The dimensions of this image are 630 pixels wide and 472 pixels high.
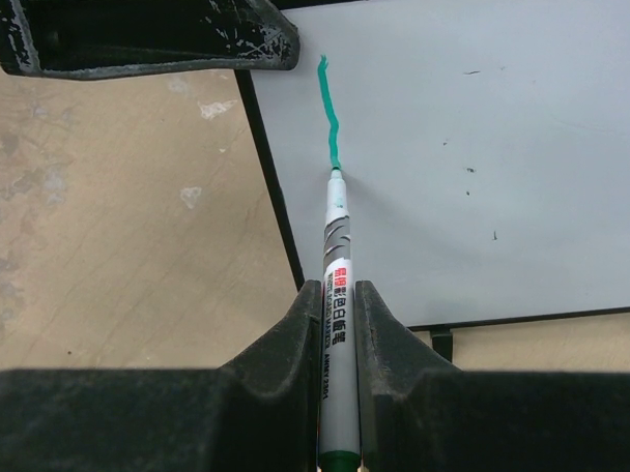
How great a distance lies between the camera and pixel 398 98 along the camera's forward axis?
175 mm

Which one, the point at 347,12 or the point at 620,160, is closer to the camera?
the point at 347,12

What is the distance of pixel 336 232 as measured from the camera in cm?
16.4

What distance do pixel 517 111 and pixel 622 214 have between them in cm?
9.2

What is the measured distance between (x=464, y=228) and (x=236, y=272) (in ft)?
0.57

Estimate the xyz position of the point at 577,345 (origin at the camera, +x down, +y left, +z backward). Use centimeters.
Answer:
(7.6, -18.2, -29.7)

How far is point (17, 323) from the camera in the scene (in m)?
0.34

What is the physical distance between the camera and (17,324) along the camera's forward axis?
344 millimetres

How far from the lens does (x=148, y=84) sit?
36.4 cm

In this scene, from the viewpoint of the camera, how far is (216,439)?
32 mm

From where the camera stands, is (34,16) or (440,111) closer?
(34,16)

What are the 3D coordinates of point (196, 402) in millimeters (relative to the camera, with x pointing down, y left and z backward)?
(12, 9, -34)

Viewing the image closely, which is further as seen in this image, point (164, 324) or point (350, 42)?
point (164, 324)

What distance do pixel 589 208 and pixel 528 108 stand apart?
0.07m

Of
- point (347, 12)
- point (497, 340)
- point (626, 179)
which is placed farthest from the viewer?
point (497, 340)

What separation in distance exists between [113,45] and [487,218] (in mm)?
174

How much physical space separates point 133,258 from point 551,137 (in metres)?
0.29

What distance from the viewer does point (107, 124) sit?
1.189 feet

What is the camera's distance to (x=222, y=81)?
359mm

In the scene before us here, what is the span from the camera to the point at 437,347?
0.29 meters

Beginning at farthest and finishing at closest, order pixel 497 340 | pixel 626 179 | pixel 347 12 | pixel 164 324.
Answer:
pixel 164 324 > pixel 497 340 > pixel 626 179 > pixel 347 12

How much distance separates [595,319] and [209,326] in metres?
0.27

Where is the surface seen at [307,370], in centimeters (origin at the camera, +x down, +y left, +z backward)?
(2.3, 0.1, -7.5)
